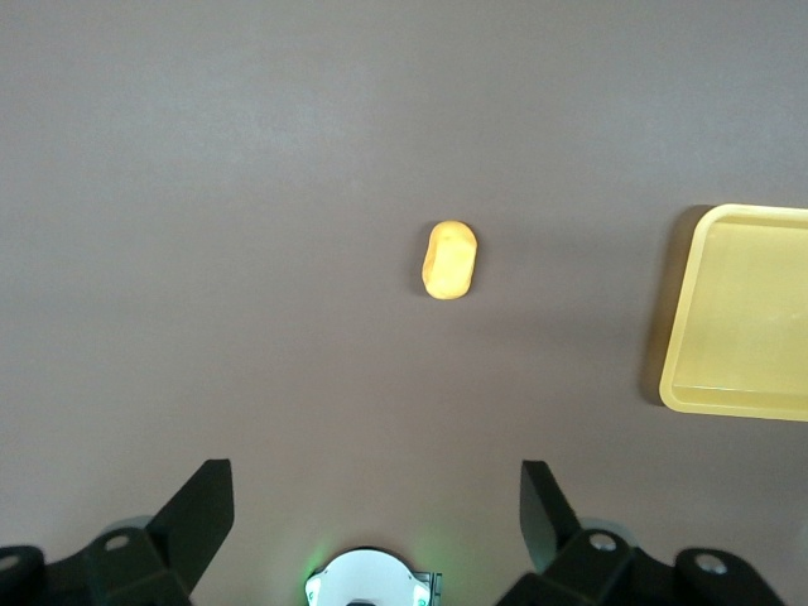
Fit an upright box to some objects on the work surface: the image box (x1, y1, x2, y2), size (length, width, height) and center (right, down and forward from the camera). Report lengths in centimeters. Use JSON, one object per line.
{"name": "yellow soap bar", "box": [422, 221, 477, 300], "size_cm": [8.8, 5.5, 4.0], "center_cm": [5.3, -5.2, 57.7]}

